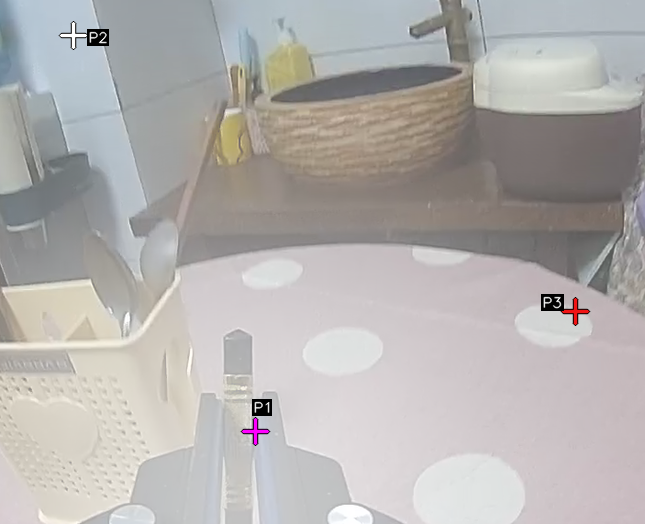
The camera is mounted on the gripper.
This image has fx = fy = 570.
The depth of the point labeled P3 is 18.6 inches.
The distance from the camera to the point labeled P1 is 4.2 inches.
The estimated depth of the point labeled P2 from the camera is 34.8 inches.
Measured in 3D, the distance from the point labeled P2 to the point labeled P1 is 38.9 inches.
